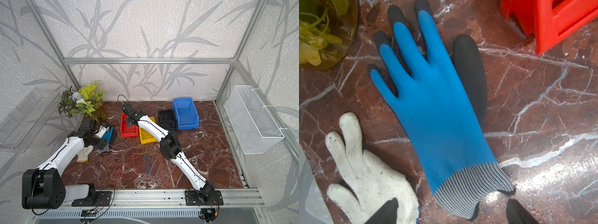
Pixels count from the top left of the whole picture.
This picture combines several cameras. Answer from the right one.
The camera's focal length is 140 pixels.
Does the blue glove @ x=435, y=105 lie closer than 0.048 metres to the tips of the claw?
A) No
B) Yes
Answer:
A
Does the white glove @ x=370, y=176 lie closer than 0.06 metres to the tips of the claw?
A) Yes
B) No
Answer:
B
